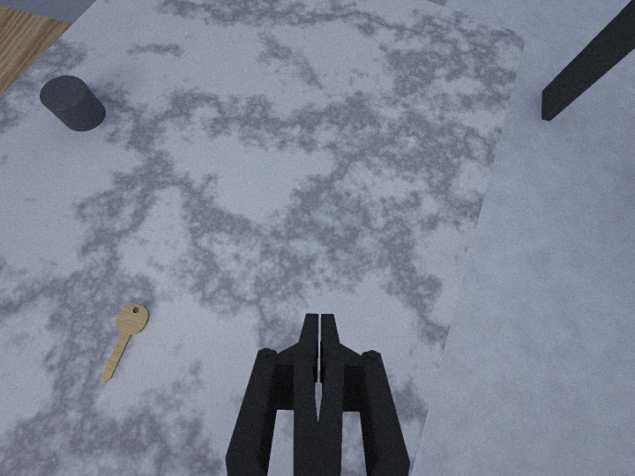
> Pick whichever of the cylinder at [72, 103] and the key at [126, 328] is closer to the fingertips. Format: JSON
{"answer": "key"}
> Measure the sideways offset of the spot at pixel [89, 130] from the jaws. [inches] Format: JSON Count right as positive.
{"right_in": -7.7}
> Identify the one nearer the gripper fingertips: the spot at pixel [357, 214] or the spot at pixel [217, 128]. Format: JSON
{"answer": "spot at pixel [357, 214]"}
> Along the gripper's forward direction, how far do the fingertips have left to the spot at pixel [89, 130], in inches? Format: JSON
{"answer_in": 5.2}
